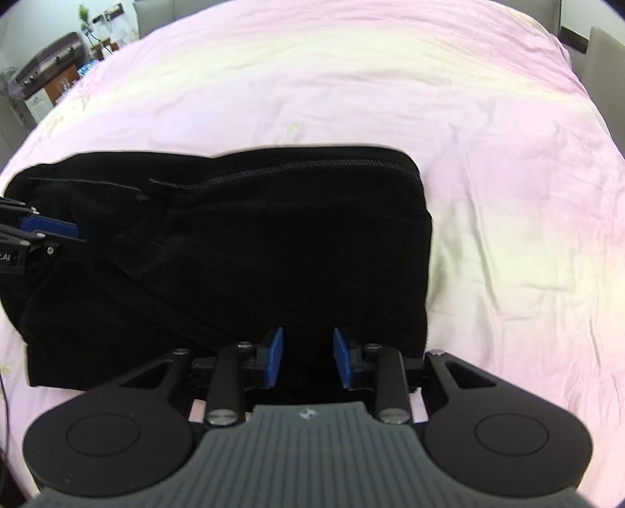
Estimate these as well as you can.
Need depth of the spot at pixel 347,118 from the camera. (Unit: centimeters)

About 34.4 cm.

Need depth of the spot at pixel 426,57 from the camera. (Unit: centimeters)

About 41.7 cm.

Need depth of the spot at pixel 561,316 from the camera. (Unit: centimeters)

About 18.5 cm.

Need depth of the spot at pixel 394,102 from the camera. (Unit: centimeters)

About 35.1 cm.

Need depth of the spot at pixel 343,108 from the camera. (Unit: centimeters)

About 35.8 cm.

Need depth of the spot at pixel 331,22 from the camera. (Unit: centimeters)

About 51.2 cm.

